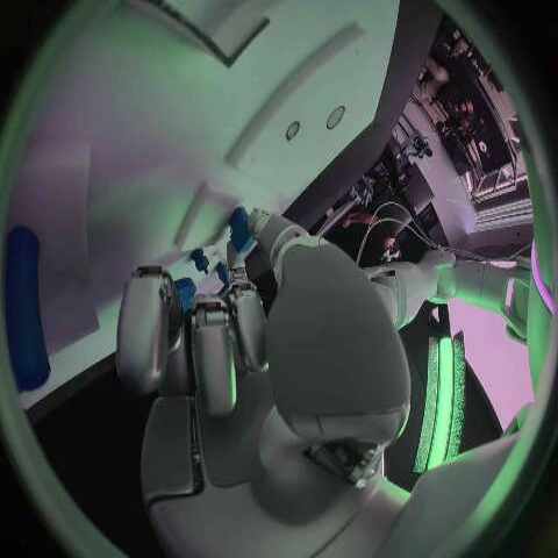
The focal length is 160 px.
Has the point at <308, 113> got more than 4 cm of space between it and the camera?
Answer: yes
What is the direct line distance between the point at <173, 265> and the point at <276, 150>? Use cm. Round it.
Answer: 12 cm
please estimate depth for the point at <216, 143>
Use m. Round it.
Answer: 0.07 m
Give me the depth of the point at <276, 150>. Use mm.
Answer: 97 mm
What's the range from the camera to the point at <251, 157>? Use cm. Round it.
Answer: 9 cm
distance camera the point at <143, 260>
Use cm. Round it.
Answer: 9 cm
